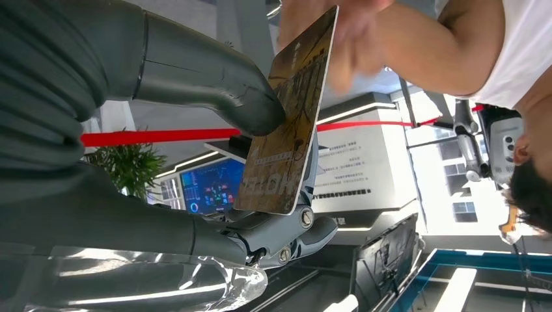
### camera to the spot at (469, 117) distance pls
154 cm

